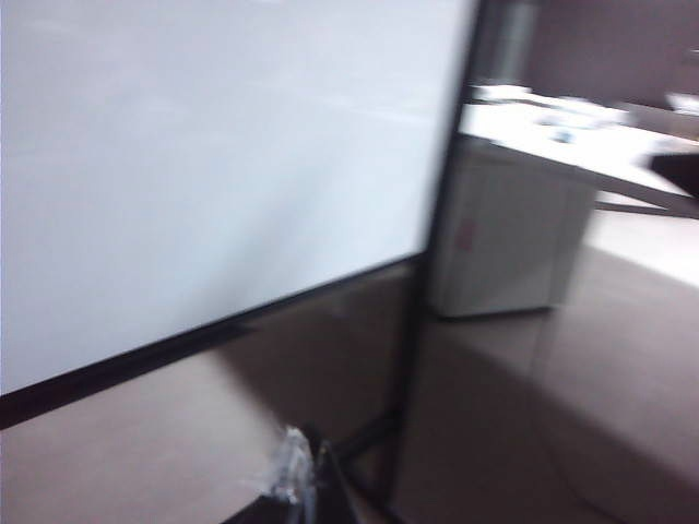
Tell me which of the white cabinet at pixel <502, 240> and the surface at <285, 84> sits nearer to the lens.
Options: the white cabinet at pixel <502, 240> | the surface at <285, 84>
the surface at <285, 84>
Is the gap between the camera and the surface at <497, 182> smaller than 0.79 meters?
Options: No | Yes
No
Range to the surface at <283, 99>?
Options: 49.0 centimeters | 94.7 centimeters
49.0 centimeters
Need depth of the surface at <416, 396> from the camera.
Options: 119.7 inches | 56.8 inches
56.8 inches
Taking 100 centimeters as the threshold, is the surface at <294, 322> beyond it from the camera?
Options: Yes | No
Yes
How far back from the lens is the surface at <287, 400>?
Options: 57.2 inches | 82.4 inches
57.2 inches
